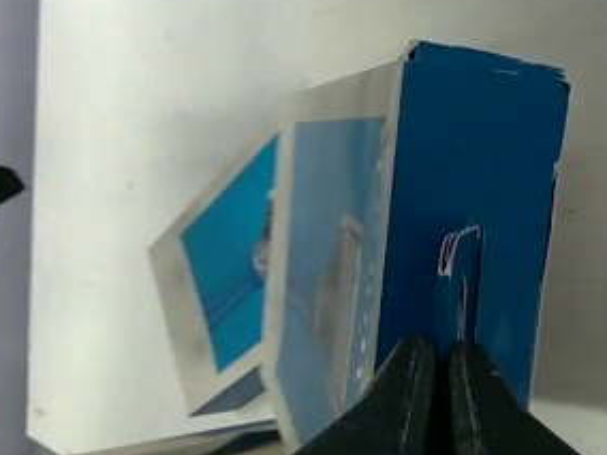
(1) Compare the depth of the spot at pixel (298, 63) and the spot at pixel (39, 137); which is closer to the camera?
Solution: the spot at pixel (298, 63)
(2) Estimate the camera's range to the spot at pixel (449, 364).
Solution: 0.132 m
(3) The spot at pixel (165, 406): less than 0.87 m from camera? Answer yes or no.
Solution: yes
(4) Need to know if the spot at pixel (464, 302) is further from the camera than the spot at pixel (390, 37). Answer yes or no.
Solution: no
